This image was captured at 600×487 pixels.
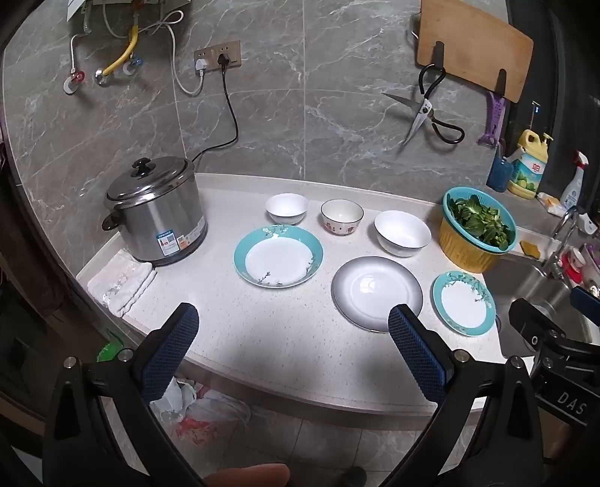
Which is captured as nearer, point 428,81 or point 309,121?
point 428,81

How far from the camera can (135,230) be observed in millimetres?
457

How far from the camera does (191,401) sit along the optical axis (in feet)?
2.98

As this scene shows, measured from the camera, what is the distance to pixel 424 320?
424 millimetres

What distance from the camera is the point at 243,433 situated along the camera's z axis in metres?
0.87

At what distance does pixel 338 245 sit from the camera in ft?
1.98

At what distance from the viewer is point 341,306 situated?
45.3 centimetres

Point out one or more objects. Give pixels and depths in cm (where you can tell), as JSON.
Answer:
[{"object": "large white bowl", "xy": [402, 232], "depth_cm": 63.2}, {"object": "white counter", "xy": [261, 330], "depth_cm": 42.8}, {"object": "patterned bowl", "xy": [341, 215]}, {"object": "large teal-rimmed plate", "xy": [278, 256], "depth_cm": 57.4}, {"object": "steel rice cooker", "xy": [158, 210], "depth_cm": 45.4}, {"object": "small teal-rimmed plate", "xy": [463, 302], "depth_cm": 44.0}]

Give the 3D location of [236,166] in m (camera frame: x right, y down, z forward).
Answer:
(-0.207, -0.273, 0.783)

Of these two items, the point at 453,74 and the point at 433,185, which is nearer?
the point at 453,74

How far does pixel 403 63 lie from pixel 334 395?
0.78 metres

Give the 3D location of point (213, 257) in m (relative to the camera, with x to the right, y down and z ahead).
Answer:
(-0.210, 0.039, 0.578)

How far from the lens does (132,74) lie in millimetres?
421

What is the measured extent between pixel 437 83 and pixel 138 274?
0.91 meters

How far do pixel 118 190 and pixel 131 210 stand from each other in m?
0.08

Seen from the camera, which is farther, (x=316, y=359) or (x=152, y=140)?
(x=152, y=140)

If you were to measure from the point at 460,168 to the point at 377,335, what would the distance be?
0.57m

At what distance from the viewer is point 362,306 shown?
0.46 m
